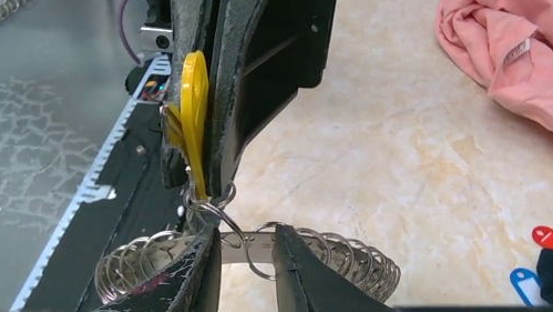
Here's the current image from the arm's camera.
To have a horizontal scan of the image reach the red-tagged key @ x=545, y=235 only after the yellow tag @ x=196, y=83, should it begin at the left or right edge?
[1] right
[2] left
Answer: 2
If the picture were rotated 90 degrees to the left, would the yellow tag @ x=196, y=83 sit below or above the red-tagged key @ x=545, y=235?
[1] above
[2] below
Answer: 2
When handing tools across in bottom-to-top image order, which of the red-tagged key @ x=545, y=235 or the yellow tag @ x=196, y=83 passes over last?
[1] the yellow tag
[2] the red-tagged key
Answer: 1
